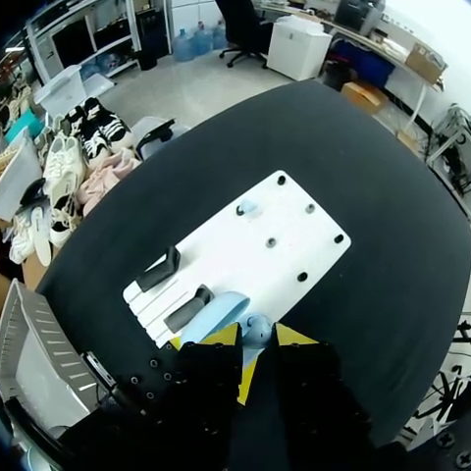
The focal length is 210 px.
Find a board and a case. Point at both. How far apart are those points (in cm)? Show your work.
Board: pixel (283, 250), depth ≈ 27.4 cm
Case: pixel (219, 314), depth ≈ 9.8 cm
Difference across the image ≈ 6.0 cm
Depth difference = 27.4 − 9.8 = 17.6 cm
Distance = √(difference across the image² + depth difference²) = √(6.0² + 17.6²) = 18.6 cm
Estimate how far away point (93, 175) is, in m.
0.468
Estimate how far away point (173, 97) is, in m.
1.431
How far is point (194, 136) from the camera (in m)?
0.329
